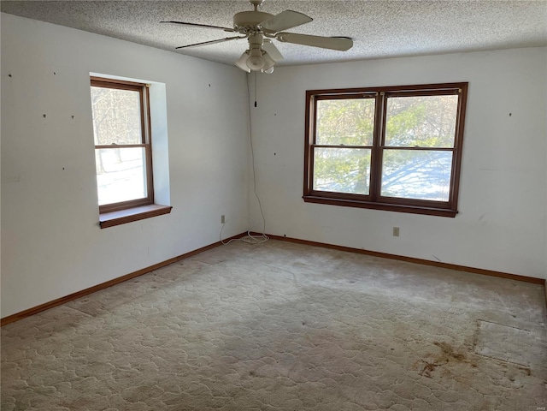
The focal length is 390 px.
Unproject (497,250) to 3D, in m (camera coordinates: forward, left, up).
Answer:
(4.21, -2.39, -0.48)

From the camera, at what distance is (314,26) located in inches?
124

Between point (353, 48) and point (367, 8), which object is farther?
point (353, 48)

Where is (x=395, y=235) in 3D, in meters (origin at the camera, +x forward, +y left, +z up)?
(4.75, -1.47, -0.37)

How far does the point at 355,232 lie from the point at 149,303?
2667 mm

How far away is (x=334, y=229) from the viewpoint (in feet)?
16.9

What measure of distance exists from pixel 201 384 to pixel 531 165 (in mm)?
3693

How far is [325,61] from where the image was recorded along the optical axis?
471cm

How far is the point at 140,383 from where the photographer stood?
243 cm

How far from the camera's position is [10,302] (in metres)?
3.12

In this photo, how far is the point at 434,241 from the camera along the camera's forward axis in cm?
453

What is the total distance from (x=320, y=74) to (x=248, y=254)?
242 cm

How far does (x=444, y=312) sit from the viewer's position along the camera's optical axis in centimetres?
341

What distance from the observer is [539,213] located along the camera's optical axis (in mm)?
3963

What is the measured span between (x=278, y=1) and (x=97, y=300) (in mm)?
2895

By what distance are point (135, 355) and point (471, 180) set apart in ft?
12.0

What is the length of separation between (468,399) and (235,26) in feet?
8.54

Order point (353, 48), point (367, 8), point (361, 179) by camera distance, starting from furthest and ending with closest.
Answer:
point (361, 179), point (353, 48), point (367, 8)

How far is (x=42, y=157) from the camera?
3211 millimetres

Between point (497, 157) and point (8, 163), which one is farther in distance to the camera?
point (497, 157)

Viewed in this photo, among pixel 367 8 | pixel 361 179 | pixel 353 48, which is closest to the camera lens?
pixel 367 8

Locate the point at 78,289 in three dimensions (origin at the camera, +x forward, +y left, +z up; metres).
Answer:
(3.61, 1.79, -0.77)
